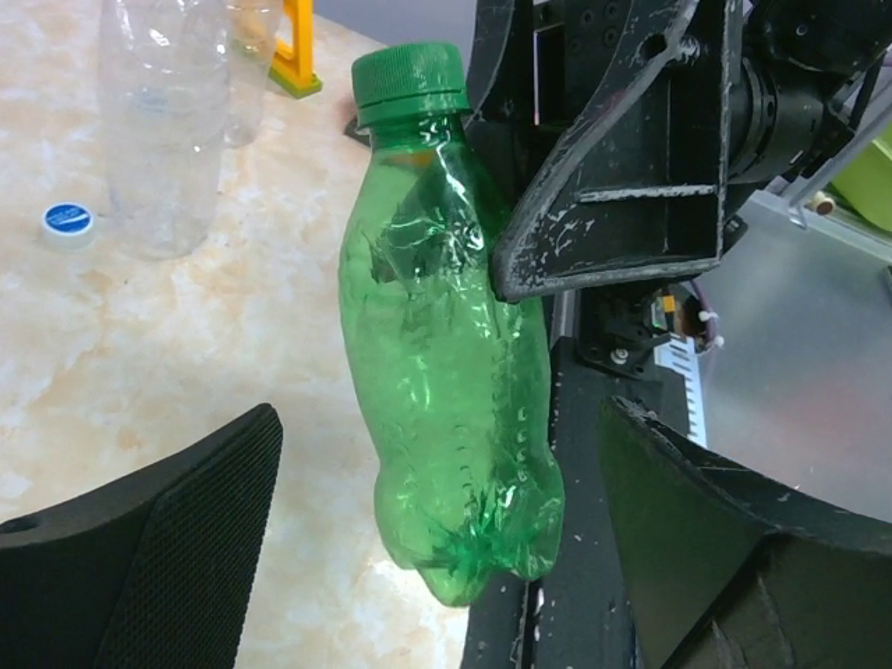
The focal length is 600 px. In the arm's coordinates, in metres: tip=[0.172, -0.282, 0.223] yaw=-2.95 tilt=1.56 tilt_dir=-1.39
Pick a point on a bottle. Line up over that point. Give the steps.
Bottle: pixel (445, 347)
Where the gripper would land: (416, 454)
Gap right in the image: about -0.001 m
Gap up in the image: about 0.017 m
Image right, in the arm's axes = (cos(yaw), sin(yaw)) = (cos(-2.95), sin(-2.95)) = (-0.982, -0.190)
Image up, in the arm's axes = (-sin(yaw), cos(yaw)) = (0.190, -0.982)
Move = gap right * image right + gap up * image up = -0.001 * (-0.982, -0.190) + 0.017 * (0.190, -0.982) = (0.004, -0.017) m
Target = tip + move = (0.172, -0.282) + (0.004, -0.017) = (0.176, -0.299) m
Length of the move = sqrt(0.004^2 + (-0.017)^2) = 0.017 m
Lined up before moving (within 0.02 m)? 0.017 < 0.02, so yes
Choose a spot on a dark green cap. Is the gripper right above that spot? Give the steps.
Dark green cap: pixel (407, 77)
Where the gripper would land: (416, 454)
Gap right in the image: about -0.023 m
Gap up in the image: about 0.066 m
Image right, in the arm's axes = (cos(yaw), sin(yaw)) = (cos(-2.95), sin(-2.95)) = (-0.982, -0.190)
Image up, in the arm's axes = (-sin(yaw), cos(yaw)) = (0.190, -0.982)
Move = gap right * image right + gap up * image up = -0.023 * (-0.982, -0.190) + 0.066 * (0.190, -0.982) = (0.035, -0.060) m
Target = tip + move = (0.172, -0.282) + (0.035, -0.060) = (0.207, -0.342) m
Length of the move = sqrt(0.035^2 + (-0.060)^2) = 0.069 m
Lined up (within 0.02 m)? 0.069 >= 0.02, so no
